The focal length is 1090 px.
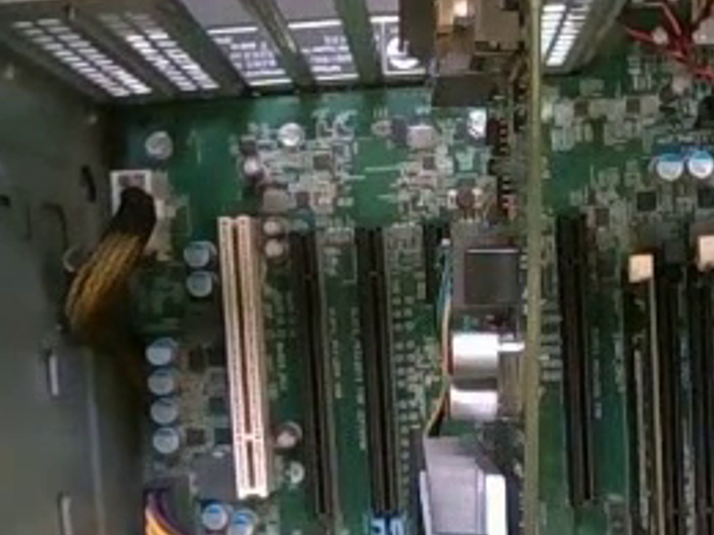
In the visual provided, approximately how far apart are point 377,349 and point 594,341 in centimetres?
6.7

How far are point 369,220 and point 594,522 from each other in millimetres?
117

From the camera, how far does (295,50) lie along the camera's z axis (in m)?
0.299

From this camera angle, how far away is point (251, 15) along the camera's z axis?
0.266m

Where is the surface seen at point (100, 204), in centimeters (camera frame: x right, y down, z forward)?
(-7.8, -1.8, 33.8)

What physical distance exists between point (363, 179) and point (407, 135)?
0.019 meters

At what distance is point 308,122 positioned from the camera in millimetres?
341

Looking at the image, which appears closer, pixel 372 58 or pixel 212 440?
pixel 372 58

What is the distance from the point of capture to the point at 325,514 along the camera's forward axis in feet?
1.101

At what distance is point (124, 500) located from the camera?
12.97 inches

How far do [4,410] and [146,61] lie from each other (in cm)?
10.1

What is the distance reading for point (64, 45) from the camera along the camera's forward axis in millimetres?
273

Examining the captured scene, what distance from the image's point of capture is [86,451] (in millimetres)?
308

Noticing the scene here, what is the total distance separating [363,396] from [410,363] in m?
0.018

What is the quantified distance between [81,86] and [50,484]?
112 mm

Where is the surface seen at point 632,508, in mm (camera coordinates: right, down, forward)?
(86, 75, 329)

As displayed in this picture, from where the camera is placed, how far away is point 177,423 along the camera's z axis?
339mm

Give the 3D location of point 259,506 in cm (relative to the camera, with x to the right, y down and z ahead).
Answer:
(-3.1, 7.6, 33.8)

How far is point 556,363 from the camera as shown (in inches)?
13.02
